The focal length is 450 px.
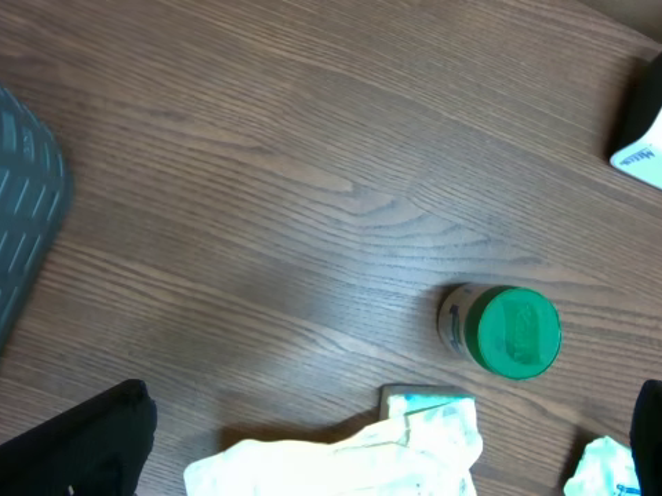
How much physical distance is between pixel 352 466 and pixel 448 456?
75mm

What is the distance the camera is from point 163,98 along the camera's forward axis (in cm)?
37.2

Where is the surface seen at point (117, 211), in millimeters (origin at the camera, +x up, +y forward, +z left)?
(28, 364, 164)

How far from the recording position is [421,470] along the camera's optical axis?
1.110ft

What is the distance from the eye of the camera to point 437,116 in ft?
1.290

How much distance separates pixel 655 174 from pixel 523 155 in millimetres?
125

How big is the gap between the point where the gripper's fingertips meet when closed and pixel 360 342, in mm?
286

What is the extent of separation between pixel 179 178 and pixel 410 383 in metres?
0.255

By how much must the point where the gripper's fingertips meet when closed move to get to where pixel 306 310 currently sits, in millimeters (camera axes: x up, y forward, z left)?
(-18, 279, 27)

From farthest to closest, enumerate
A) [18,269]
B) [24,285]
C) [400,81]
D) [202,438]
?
[400,81]
[202,438]
[24,285]
[18,269]

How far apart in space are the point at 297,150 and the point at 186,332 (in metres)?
0.171

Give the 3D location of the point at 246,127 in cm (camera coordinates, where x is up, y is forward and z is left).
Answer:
(9.9, 37.7, 6.9)

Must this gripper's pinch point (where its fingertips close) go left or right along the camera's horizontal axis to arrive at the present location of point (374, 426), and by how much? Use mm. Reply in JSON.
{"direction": "right", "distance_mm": 26}

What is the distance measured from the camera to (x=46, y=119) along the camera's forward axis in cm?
36.2

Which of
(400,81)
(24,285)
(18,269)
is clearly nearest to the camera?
(18,269)

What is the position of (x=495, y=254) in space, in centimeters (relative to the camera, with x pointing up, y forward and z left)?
(-0.6, 39.2, -14.9)

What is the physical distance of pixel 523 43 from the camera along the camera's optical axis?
1.328 ft

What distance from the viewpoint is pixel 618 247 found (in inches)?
15.90

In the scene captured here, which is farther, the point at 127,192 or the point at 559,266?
the point at 559,266

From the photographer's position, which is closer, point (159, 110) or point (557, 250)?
point (159, 110)

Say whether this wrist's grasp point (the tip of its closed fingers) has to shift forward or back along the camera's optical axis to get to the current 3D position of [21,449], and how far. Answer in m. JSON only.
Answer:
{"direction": "back", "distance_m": 0.026}

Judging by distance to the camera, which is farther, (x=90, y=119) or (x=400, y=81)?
(x=400, y=81)

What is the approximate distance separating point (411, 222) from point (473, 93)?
134 millimetres

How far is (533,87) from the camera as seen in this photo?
1.323 feet

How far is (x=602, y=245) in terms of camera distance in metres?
0.402

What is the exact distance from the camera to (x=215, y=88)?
14.80 inches

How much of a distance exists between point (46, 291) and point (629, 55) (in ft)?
1.834
